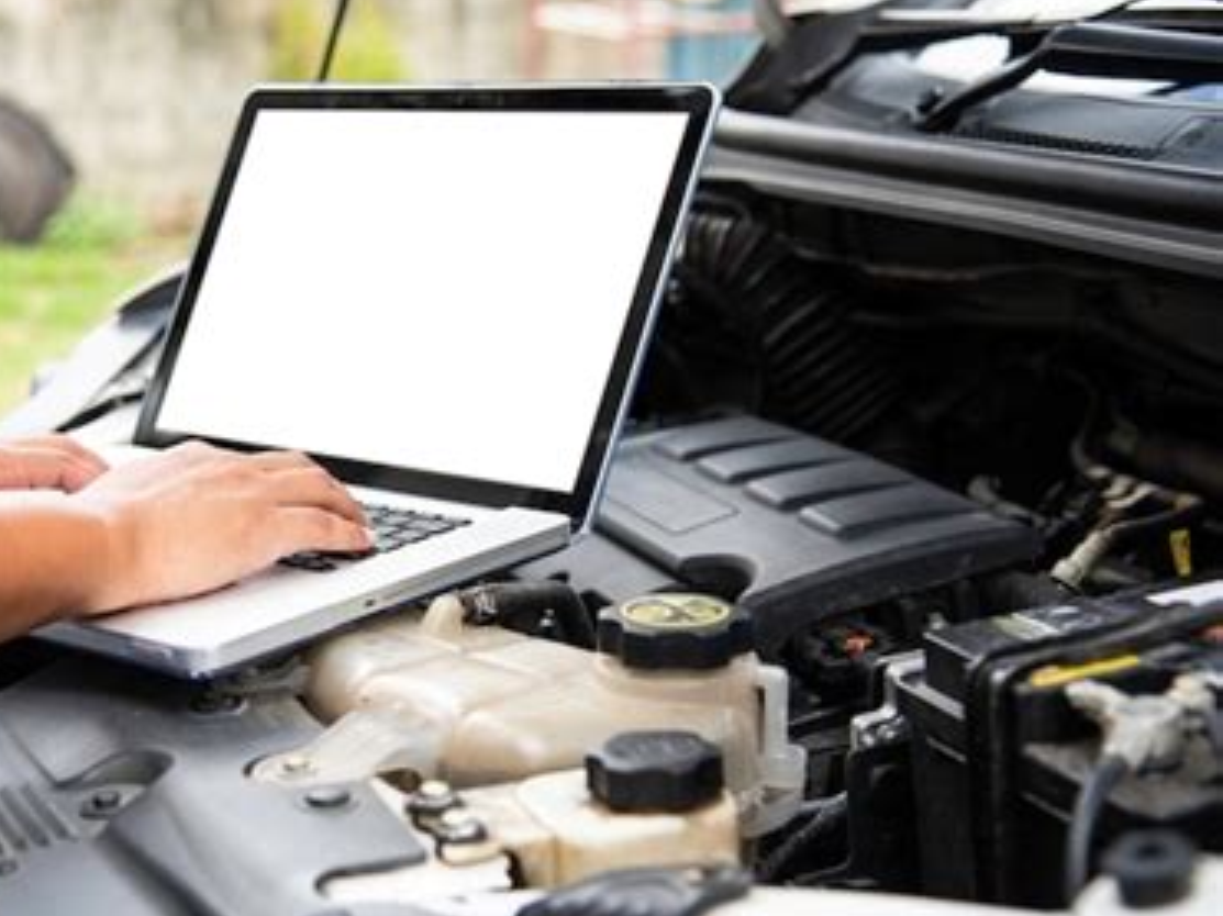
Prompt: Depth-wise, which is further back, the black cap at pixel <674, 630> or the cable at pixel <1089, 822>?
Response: The black cap is farther.

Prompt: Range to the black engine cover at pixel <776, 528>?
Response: About 169 cm.

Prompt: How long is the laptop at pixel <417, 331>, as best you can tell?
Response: Approximately 42 cm.

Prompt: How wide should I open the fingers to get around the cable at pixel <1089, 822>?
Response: About 1 cm across.

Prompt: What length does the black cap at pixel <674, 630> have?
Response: Somewhere around 7 cm.

